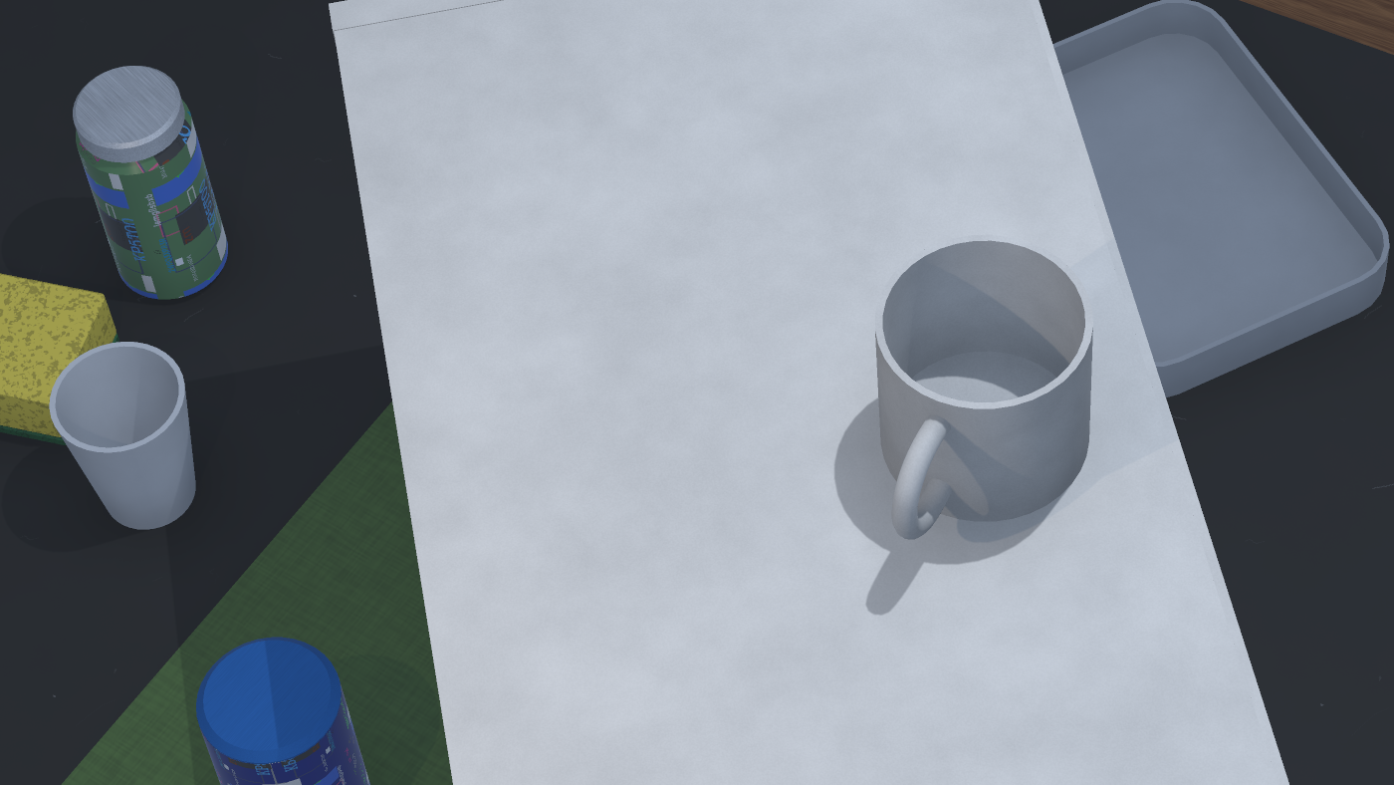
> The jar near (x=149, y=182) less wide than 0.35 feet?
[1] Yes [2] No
[1]
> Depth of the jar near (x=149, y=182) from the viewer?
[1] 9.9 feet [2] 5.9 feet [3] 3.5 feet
[2]
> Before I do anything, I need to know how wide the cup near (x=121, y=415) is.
0.2 feet.
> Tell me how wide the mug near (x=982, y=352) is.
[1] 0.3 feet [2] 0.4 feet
[1]
